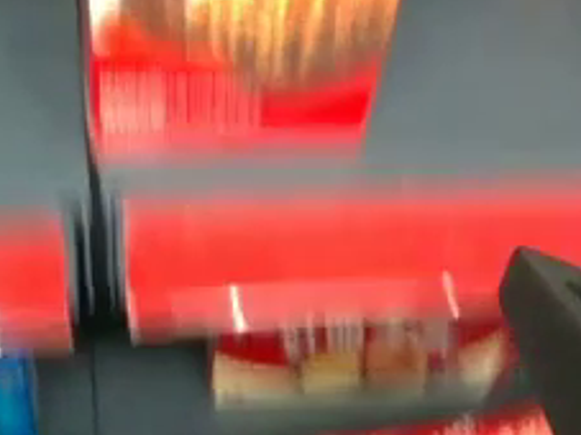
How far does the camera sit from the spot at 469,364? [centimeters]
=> 70.8 cm from the camera.
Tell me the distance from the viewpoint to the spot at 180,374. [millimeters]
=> I'd say 681 mm.
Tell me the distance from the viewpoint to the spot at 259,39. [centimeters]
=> It's about 28.7 cm away.
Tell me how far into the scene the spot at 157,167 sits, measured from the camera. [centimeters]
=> Approximately 29.8 cm.
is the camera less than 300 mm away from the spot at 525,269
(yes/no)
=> yes
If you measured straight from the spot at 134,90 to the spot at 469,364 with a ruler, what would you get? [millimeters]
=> roughly 490 mm
